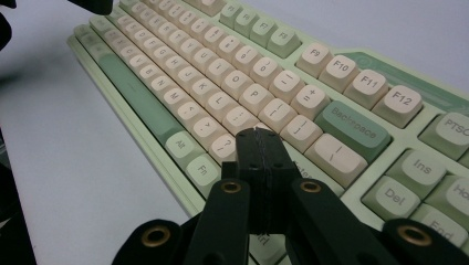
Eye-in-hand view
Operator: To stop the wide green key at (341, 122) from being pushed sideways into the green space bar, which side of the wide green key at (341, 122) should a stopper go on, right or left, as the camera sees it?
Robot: Left
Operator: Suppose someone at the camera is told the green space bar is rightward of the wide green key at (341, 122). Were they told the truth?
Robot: No
